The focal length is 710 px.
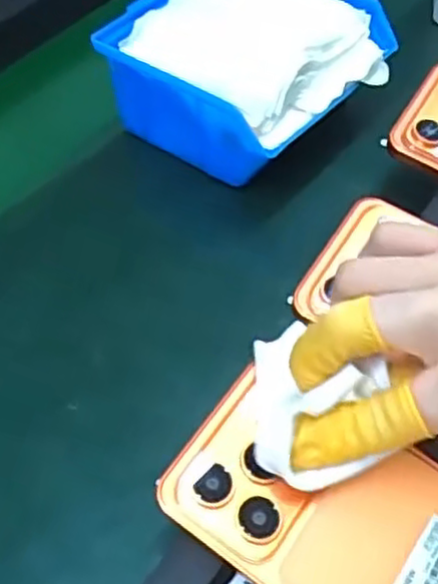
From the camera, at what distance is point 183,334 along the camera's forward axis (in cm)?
34.8

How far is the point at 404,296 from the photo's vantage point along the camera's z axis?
236 millimetres

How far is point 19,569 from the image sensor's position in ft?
0.949

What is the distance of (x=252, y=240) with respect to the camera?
385 millimetres

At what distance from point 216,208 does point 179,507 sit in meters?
0.191

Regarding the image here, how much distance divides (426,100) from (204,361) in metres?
0.177

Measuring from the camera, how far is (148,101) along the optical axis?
404 mm

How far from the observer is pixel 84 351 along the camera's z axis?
1.129ft

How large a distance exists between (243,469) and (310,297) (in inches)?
3.31

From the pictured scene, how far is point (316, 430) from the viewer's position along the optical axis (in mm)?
248

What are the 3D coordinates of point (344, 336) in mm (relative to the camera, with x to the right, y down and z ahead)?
(41, 14, 234)

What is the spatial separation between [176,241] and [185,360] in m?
0.075

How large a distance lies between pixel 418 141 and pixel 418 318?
0.151 m

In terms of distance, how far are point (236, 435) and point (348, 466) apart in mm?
43

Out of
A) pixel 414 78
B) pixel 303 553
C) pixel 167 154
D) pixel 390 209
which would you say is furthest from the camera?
pixel 414 78

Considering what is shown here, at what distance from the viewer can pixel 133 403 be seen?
32.9 centimetres

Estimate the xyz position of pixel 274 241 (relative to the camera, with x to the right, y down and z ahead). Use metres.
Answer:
(0.030, -0.027, 0.385)

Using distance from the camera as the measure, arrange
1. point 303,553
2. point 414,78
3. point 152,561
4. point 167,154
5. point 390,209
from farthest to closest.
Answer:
point 414,78 → point 167,154 → point 390,209 → point 152,561 → point 303,553

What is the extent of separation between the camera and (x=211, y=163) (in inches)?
15.84

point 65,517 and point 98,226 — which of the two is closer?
point 65,517

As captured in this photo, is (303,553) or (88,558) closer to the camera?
(303,553)

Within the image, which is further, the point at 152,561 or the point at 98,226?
the point at 98,226

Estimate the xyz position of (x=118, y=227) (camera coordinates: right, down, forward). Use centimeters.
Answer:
(-5.6, -3.6, 39.2)
